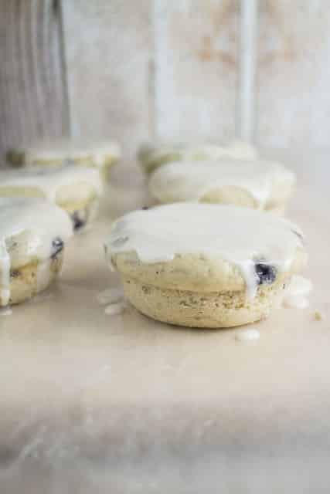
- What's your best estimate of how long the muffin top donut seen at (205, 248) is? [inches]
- That's around 3.1 inches.
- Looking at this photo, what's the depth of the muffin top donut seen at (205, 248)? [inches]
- The depth is 12.6 inches.
